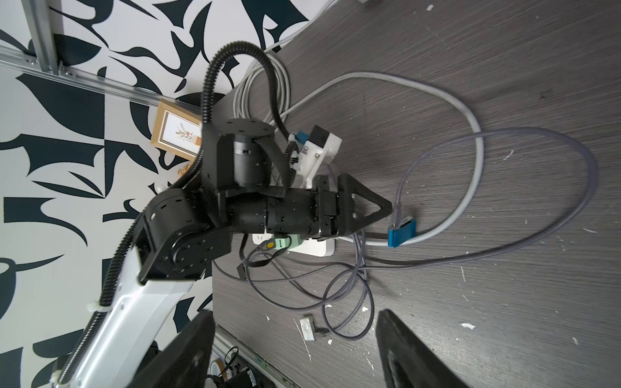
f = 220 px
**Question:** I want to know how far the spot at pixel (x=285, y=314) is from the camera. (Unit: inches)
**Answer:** 19.5 in

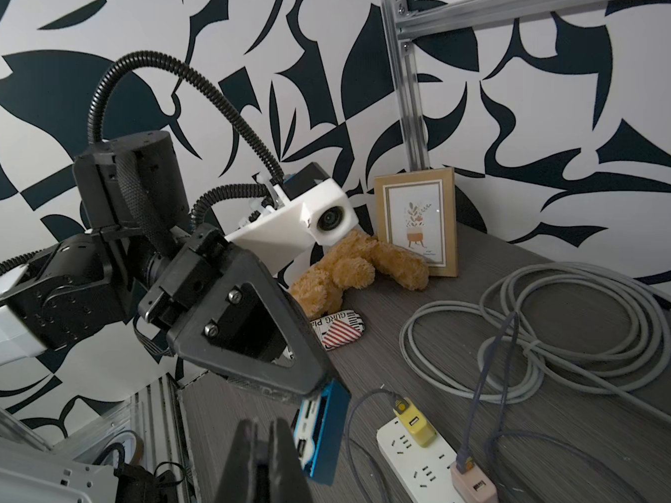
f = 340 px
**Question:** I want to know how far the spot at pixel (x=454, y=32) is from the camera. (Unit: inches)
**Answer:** 24.2 in

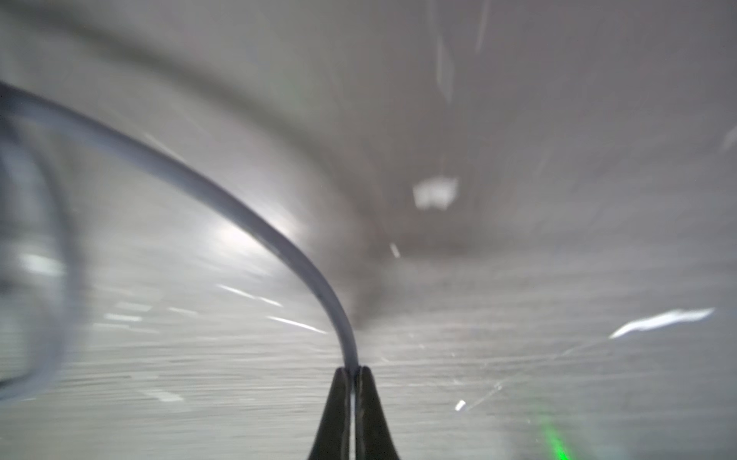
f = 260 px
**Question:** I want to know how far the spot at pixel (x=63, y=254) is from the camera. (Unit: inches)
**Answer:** 3.2 in

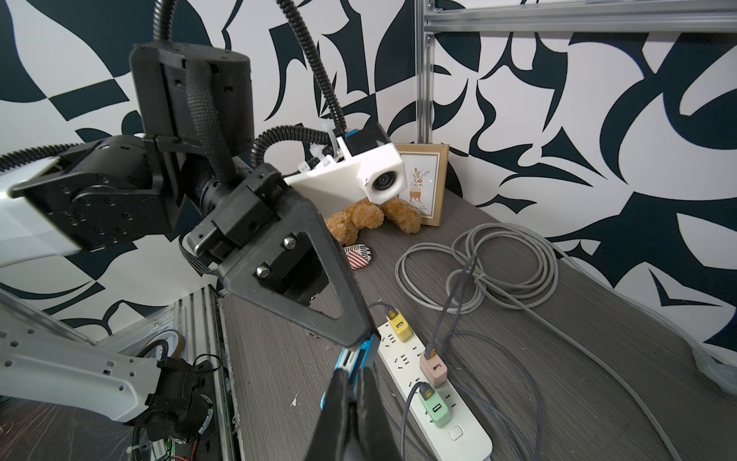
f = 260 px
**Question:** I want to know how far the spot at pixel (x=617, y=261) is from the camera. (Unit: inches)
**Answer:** 19.1 in

